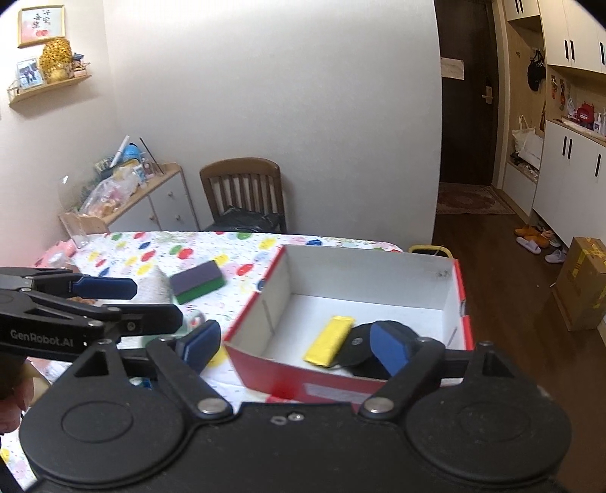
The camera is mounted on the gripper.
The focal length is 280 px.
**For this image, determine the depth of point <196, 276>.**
around 54.6 cm

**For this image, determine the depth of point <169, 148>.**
around 129.3 cm

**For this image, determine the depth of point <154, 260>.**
around 67.0 cm

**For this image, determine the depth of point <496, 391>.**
around 5.2 cm

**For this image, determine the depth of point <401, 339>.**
around 10.2 cm

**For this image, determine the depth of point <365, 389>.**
around 25.8 cm

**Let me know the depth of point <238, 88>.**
around 107.3 cm

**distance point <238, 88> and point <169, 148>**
around 49.3 cm

